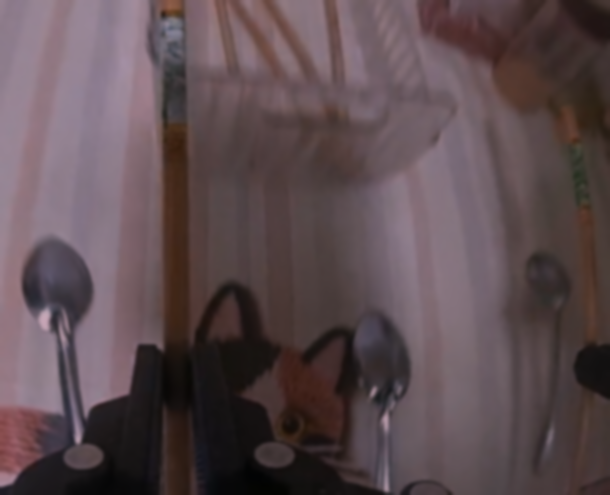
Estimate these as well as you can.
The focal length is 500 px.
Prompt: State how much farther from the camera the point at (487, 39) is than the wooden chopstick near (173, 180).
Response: 26.0 centimetres

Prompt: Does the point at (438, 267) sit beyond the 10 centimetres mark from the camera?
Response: yes

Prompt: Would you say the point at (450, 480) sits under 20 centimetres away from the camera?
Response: no

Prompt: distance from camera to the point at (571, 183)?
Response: 38.1 centimetres

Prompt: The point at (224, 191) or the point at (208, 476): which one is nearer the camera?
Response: the point at (208, 476)

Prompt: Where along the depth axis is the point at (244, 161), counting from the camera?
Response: 27.2 centimetres

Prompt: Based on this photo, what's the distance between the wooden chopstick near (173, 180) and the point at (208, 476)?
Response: 7.3 centimetres

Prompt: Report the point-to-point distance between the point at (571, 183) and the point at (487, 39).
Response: 13.7 centimetres

